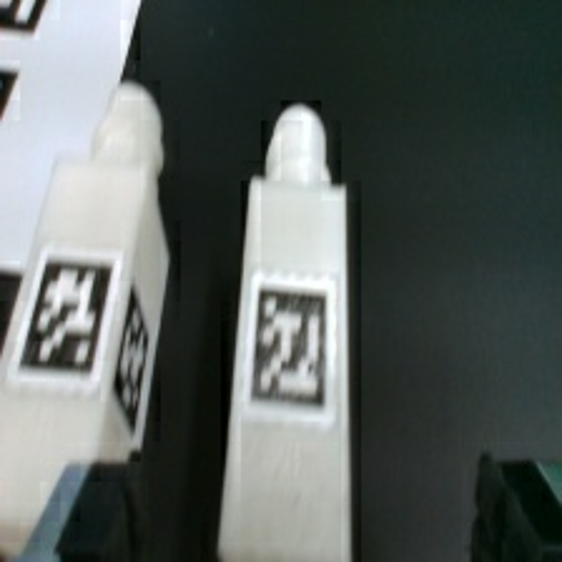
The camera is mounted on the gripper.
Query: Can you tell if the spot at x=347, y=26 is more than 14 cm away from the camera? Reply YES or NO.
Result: YES
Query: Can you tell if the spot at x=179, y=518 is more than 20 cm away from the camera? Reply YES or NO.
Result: NO
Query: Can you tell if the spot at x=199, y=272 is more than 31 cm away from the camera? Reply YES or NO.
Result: NO
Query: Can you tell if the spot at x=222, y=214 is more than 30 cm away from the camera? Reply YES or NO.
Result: NO
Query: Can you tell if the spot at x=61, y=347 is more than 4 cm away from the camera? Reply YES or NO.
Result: YES
